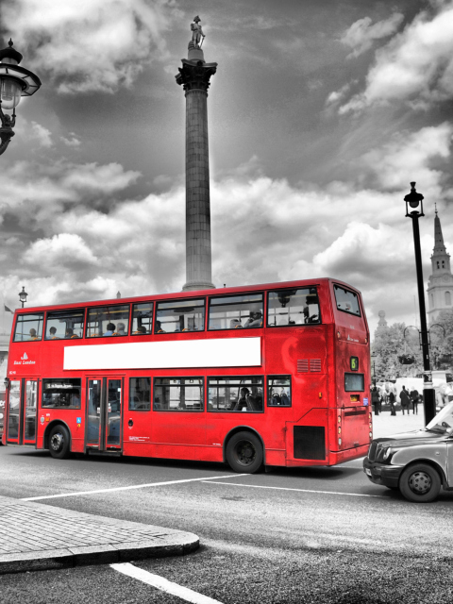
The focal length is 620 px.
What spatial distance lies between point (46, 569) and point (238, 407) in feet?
26.8

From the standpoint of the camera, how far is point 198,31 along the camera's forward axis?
44.2 metres

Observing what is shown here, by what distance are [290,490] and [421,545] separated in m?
4.58

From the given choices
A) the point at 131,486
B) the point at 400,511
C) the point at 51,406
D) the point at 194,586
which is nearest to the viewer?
the point at 194,586

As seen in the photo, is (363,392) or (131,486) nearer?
(131,486)

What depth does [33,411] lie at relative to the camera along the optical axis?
17.2m

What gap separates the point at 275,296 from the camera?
1332cm

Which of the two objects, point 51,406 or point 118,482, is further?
point 51,406

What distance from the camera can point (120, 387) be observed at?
15.5 metres

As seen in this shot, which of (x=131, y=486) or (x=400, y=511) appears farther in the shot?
(x=131, y=486)

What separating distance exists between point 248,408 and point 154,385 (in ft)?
8.72

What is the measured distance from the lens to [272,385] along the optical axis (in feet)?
43.1

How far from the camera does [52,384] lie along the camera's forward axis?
16.7 meters

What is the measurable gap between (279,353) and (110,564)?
767 cm

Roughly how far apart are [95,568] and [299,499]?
16.2ft

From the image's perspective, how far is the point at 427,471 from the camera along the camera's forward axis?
9539 millimetres

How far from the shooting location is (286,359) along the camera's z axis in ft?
42.5

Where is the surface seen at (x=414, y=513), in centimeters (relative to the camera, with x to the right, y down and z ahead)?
(263, 296, 862)

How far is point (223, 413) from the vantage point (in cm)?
1374

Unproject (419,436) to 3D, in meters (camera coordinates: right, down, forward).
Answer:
(3.09, 2.15, 9.88)

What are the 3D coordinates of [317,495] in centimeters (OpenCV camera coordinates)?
(153, 326, 1036)

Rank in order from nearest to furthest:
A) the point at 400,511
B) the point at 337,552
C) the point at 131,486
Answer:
1. the point at 337,552
2. the point at 400,511
3. the point at 131,486

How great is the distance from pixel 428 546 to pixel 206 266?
34203mm
